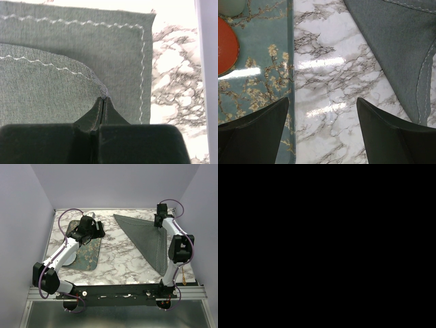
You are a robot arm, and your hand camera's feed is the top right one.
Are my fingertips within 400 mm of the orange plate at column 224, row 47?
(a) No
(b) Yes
b
